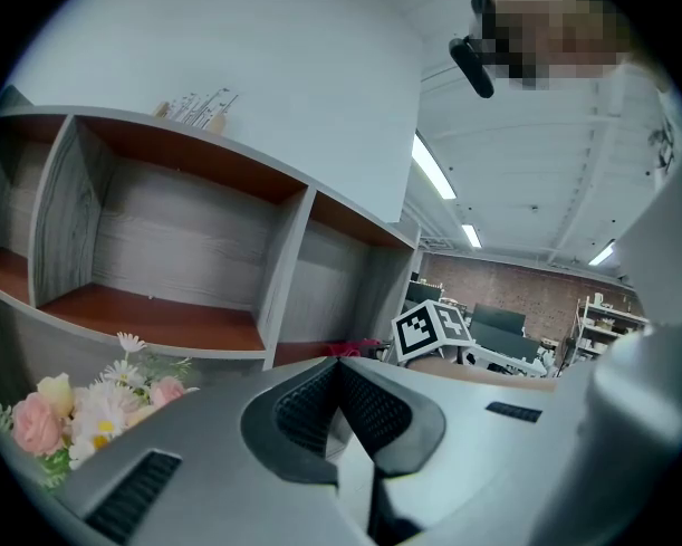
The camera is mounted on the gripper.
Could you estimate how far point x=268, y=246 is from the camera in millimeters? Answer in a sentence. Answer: I'd say 271 millimeters.
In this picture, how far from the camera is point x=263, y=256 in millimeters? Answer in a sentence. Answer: It's about 282 millimeters away.
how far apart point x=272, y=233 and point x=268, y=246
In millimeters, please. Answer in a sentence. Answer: It's about 23 millimeters.
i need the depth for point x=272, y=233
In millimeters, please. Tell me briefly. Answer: Depth: 263 millimeters.
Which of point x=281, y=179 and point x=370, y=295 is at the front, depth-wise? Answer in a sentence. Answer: Point x=281, y=179 is closest.
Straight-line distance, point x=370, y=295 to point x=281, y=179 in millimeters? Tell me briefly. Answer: Around 325 millimeters.
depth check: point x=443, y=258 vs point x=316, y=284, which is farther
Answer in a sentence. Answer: My answer is point x=443, y=258.
